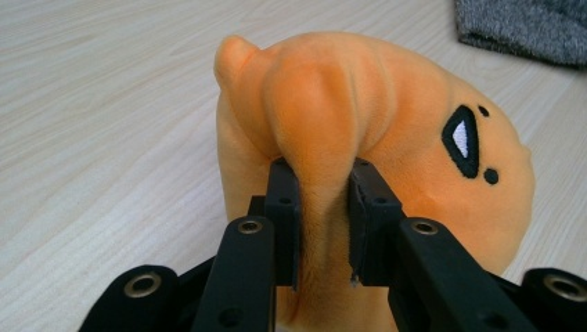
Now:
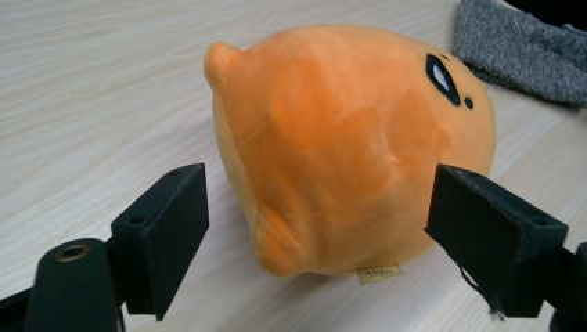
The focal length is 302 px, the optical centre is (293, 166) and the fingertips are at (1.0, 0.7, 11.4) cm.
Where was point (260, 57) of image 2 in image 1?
[281, 57]
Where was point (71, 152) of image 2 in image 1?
[78, 178]
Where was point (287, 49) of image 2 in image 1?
[311, 52]
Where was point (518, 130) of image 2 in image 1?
[531, 98]
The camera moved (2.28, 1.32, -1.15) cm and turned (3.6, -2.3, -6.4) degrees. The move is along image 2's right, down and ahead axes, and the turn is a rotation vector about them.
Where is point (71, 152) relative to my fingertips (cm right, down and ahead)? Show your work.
Same point in image 1: (78, 178)
Lens distortion: small
Corrected for the turn = (78, 178) rotated by (-3.6, 2.3, 6.4) degrees = (94, 174)
Parallax in x = 94 − 71 = 23 px
Pixels from centre = 94 − 293 = -199 px
Depth = (focal length × move right − pixels from centre × move ahead) ÷ parallax = (302 × 2.28 − (-199) × (-1.15)) ÷ 23 = (688.56 − 228.85) ÷ 23 = 459.71 ÷ 23 = 20.0 cm
Right of the camera ≈ -14.9 cm
Down from the camera ≈ -0.9 cm
From the fingertips = (right, down, depth) − fingertips = (-14.9, -0.9, 20.0) − (1.0, 0.7, 11.4) = (-15.9, -1.6, 8.6) cm
Between the fingers? no
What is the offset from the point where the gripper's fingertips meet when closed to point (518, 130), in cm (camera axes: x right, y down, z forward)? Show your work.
Same point in image 1: (531, 98)
Lens distortion: small
Corrected for the turn = (531, 98) rotated by (-3.6, 2.3, 6.4) degrees = (554, 144)
Parallax in x = 554 − 518 = 36 px
Pixels from centre = 554 − 293 = 261 px
Depth = (focal length × move right − pixels from centre × move ahead) ÷ parallax = (302 × 2.28 − 261 × (-1.15)) ÷ 36 = (688.56 − (-300.15)) ÷ 36 = 988.71 ÷ 36 = 27.5 cm
Right of the camera ≈ 20.7 cm
Down from the camera ≈ -3.3 cm
From the fingertips = (right, down, depth) − fingertips = (20.7, -3.3, 27.5) − (1.0, 0.7, 11.4) = (19.7, -4.0, 16.1) cm
Between the fingers? no
